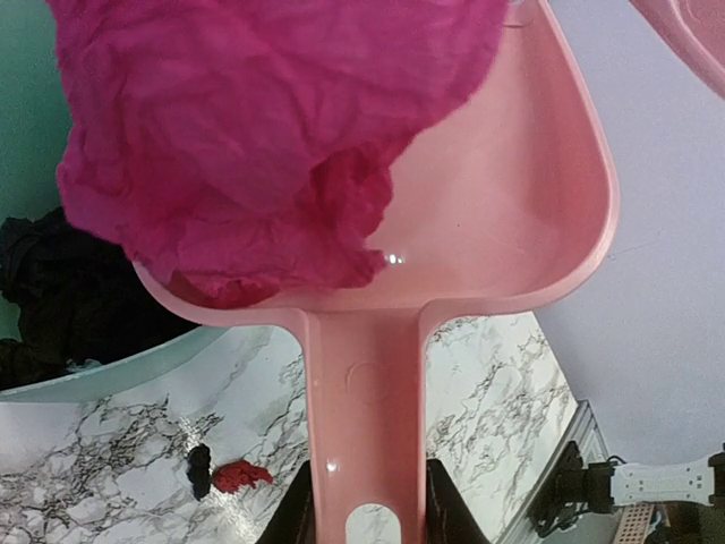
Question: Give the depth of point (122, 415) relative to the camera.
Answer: 28.6 cm

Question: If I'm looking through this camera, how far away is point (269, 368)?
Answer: 38.3 cm

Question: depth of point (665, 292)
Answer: 53.4 cm

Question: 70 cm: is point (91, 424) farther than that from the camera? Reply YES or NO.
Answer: NO

